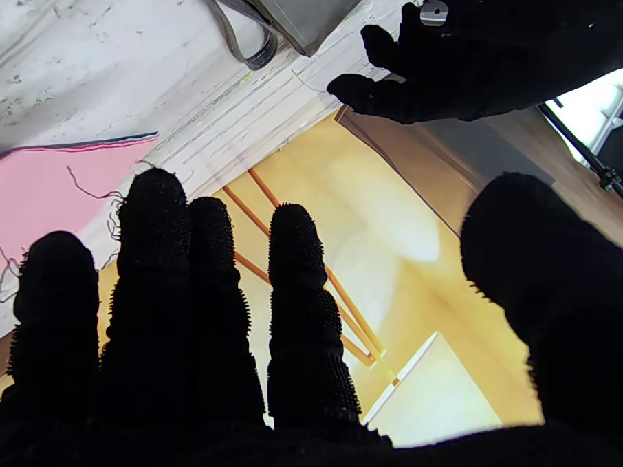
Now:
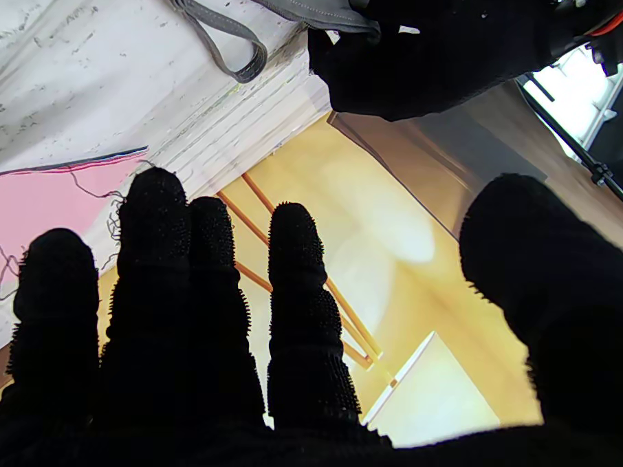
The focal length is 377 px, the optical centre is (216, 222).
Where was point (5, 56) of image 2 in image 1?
[25, 24]
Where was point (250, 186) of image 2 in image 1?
[256, 181]
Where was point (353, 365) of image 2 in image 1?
[355, 363]
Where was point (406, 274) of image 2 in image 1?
[410, 272]
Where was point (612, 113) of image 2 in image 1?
[620, 121]
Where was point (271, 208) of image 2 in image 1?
[275, 204]
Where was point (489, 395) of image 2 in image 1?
[490, 395]
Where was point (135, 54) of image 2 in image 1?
[151, 32]
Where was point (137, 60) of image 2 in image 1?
[153, 38]
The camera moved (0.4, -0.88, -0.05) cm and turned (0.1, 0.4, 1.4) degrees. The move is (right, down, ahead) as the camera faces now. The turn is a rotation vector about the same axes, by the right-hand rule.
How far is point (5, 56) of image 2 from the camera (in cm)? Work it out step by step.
Same point in image 1: (25, 24)
Lens distortion: small
Corrected for the turn = (25, 24) rotated by (-0.1, -0.4, -1.4) degrees = (17, 29)
Disparity in y = 29 − 56 = -27 px
Pixels from centre = 29 − 222 = -193 px
Depth = (focal length × move down − pixels from centre × move ahead) ÷ disparity = (377 × (-0.88) − (-193) × (-0.05)) ÷ (-27) = (-331.76 − 9.65) ÷ (-27) = -341.41 ÷ (-27) = 12.6 cm
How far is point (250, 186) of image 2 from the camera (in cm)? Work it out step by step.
Same point in image 1: (256, 181)
Lens distortion: small
Corrected for the turn = (256, 181) rotated by (-0.1, -0.4, -1.4) degrees = (252, 181)
Disparity in y = 181 − 186 = -5 px, too small to triangulate
Depth ≈ 65.4 cm
